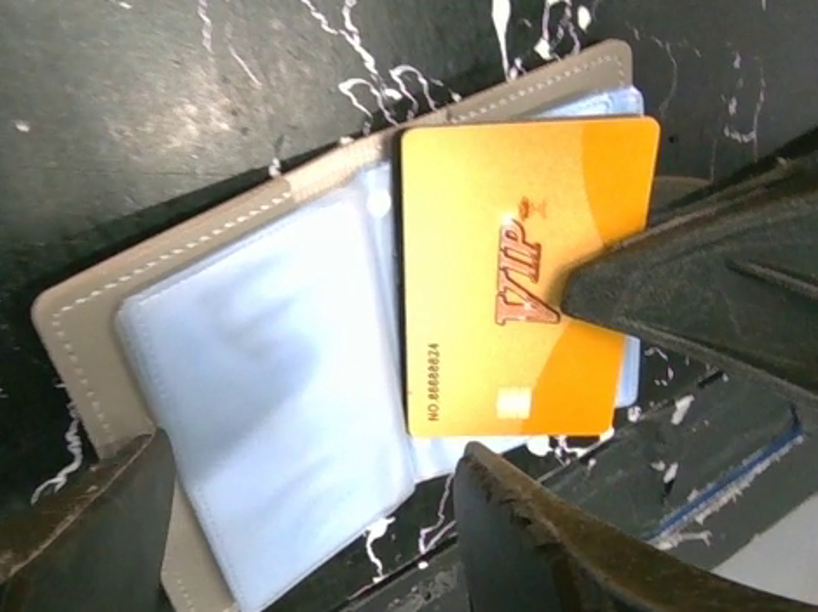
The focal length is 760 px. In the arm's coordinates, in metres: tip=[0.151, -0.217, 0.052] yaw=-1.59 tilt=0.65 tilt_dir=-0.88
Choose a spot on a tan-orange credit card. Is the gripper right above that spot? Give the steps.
Tan-orange credit card: at (520, 190)
Spot straight below the gripper: (253, 394)
Error right in the image ≈ 0.062 m
Error up in the image ≈ 0.041 m
Image right, in the arm's axes = (cos(yaw), sin(yaw)) = (cos(-1.59), sin(-1.59)) = (-0.019, -1.000)
Image up, in the arm's axes = (-sin(yaw), cos(yaw)) = (1.000, -0.019)
Move = error right · image right + error up · image up = 0.062 · (-0.019, -1.000) + 0.041 · (1.000, -0.019) = (0.040, -0.063) m
Target = tip + move = (0.151, -0.217) + (0.040, -0.063) = (0.191, -0.280) m
Length of the move = √(0.040² + (-0.063)²) = 0.075 m
Lined up (within 0.02 m)? 0.075 ≥ 0.02, so no
